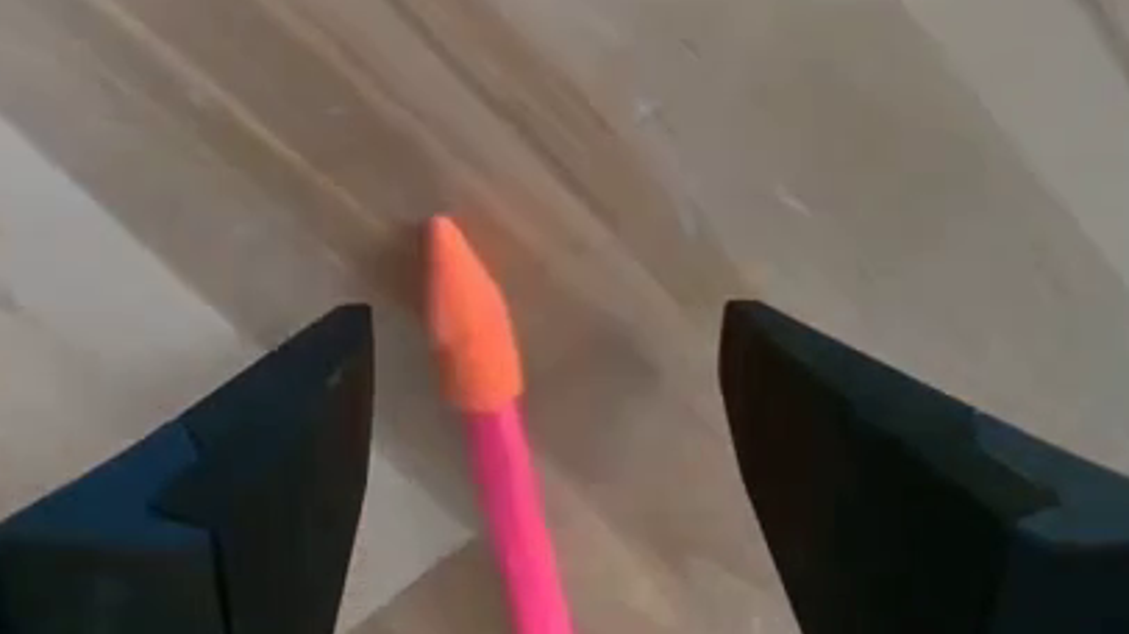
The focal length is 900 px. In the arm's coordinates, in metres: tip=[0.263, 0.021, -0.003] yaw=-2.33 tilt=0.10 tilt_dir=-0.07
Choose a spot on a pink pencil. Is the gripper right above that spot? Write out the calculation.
Pink pencil: at (499, 432)
Going straight down, the gripper lands at: (561, 308)
Gap right in the picture ≈ -0.008 m
Gap up in the picture ≈ -0.017 m
Picture right, in the arm's axes = (cos(yaw), sin(yaw)) = (cos(-2.33), sin(-2.33)) = (-0.688, -0.725)
Picture up, in the arm's axes = (-sin(yaw), cos(yaw)) = (0.725, -0.688)
Move = gap right × picture right + gap up × picture up = -0.008 × (-0.688, -0.725) + (-0.017) × (0.725, -0.688) = (-0.007, 0.017) m
Target = tip + move = (0.263, 0.021) + (-0.007, 0.017) = (0.256, 0.038) m
Distance to move = √((-0.007)² + 0.017²) = 0.018 m
Lined up (within 0.02 m)? 0.018 < 0.02, so yes
